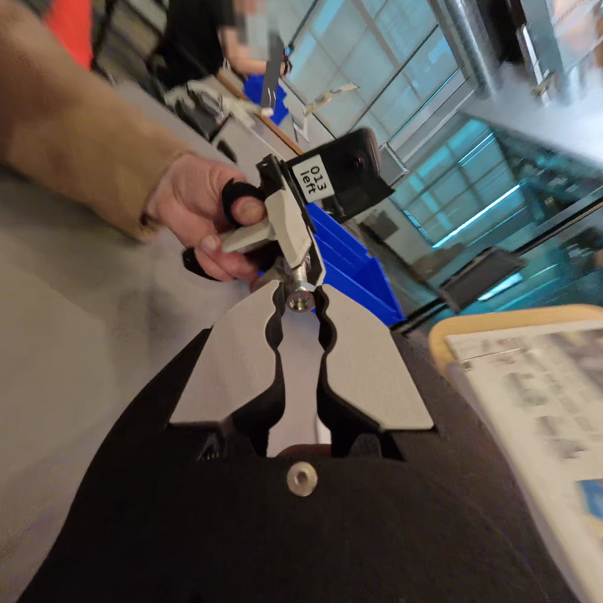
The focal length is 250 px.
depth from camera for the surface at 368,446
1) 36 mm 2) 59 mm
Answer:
2
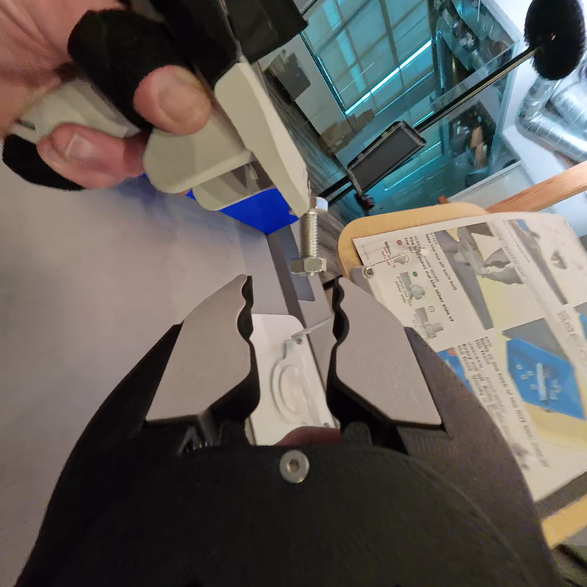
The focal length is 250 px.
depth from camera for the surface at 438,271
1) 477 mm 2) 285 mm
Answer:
2
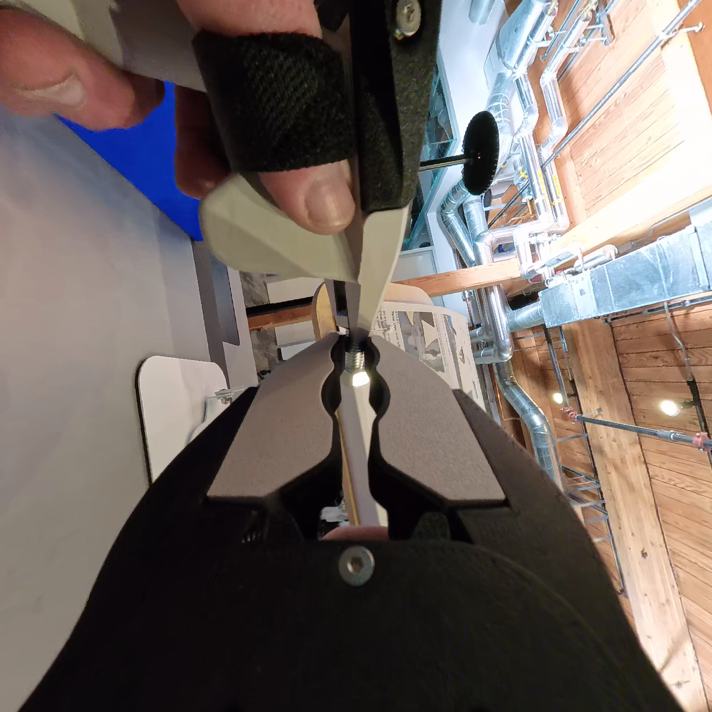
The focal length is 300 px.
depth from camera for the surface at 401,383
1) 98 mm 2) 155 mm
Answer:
1
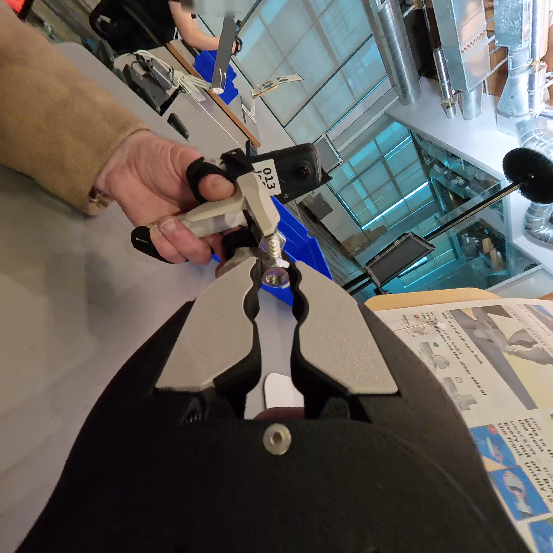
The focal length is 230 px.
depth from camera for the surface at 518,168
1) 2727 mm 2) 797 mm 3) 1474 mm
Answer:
3
